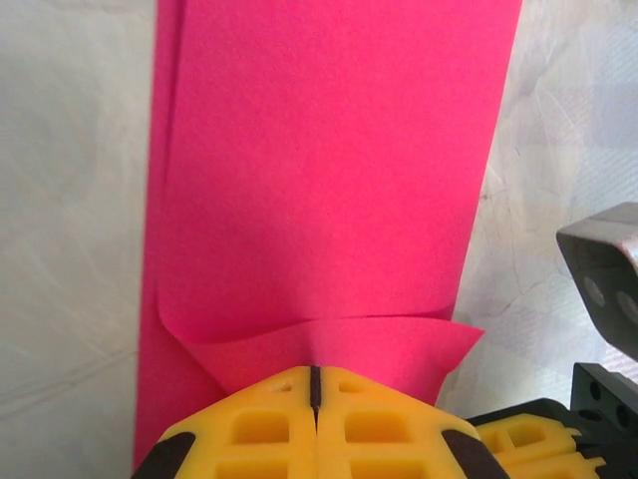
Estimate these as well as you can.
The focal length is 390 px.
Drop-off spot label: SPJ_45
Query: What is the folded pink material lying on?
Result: A pale, whitish surface.
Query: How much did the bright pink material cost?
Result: Can't tell from the photo.
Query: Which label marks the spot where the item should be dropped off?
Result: SPJ_45
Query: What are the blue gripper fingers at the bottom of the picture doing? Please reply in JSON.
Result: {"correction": "the gripper fingers are yellow, not blue", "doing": "their tips are together by the folded edge of the pink material"}
Query: camera to the spot at pixel (617, 120) distance pls
Use centimetres. Leave out the unit.
Result: 19
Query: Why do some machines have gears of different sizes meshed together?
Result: Meshing gears of different sizes changes the speed and turning force passed between them.
